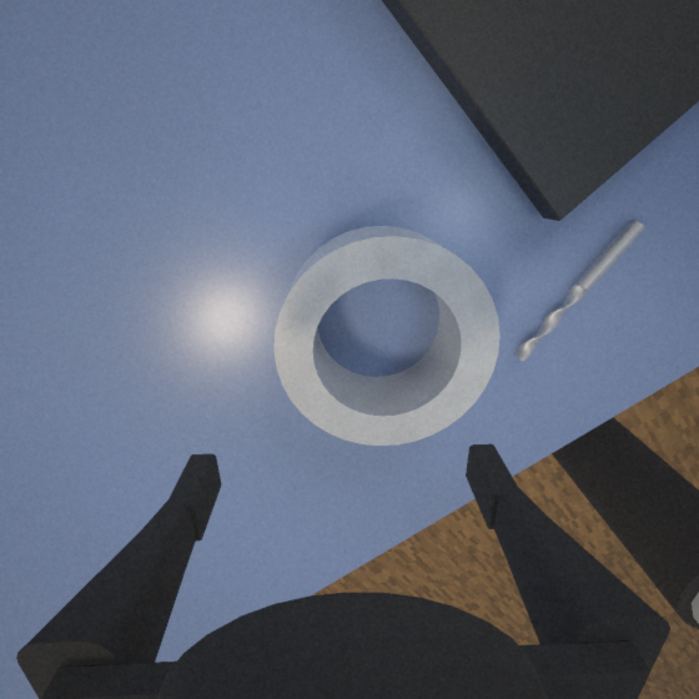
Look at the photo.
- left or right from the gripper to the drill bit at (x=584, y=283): right
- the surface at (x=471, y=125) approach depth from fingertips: 5.1 inches
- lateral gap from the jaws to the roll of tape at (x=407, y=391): right by 1.6 inches
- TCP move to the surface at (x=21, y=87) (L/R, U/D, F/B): left by 6.1 inches, up by 5.1 inches and forward by 5.1 inches
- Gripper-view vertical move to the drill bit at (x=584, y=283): up
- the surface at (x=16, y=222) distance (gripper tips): 9.0 inches
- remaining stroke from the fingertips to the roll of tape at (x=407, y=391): 3.9 inches
